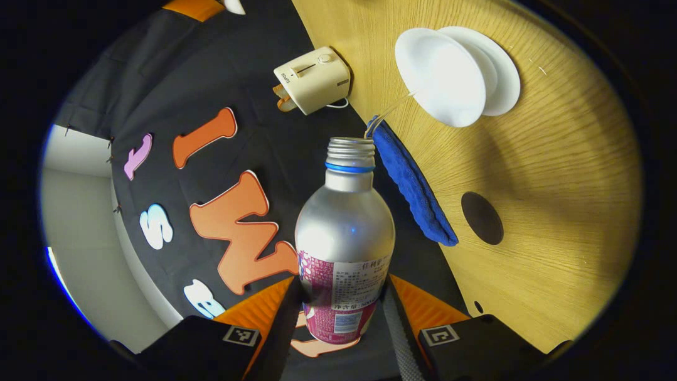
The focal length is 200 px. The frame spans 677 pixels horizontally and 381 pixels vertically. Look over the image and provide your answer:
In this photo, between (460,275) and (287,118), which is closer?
(460,275)

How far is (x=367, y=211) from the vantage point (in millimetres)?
99

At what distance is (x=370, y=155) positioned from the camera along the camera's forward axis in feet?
0.326

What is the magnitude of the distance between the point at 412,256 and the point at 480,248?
0.835ft

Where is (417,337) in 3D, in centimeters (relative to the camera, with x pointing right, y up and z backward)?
(3.6, -7.5, -6.2)

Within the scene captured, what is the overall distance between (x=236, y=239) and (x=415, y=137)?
57.2cm

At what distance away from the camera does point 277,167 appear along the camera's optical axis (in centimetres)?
58.8

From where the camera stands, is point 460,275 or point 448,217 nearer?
point 448,217

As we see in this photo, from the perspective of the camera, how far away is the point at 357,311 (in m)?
0.107

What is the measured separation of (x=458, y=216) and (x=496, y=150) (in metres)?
0.206

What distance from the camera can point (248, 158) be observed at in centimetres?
60.6

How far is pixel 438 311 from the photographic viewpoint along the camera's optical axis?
0.082 metres

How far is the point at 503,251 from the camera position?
0.671ft

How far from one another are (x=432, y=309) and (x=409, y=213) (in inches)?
18.68

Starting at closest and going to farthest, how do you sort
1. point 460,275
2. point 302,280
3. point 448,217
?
point 302,280 → point 448,217 → point 460,275

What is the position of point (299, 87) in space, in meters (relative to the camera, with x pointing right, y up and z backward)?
(-0.089, 0.271, -0.403)

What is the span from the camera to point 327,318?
10.9 centimetres

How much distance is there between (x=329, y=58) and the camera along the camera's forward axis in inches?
14.72

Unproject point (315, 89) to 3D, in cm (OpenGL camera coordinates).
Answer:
(-5.4, 27.6, -42.5)

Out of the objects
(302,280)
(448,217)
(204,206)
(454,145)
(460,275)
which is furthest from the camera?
(204,206)

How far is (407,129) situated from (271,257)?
1.668ft

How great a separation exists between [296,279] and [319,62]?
48.8 cm
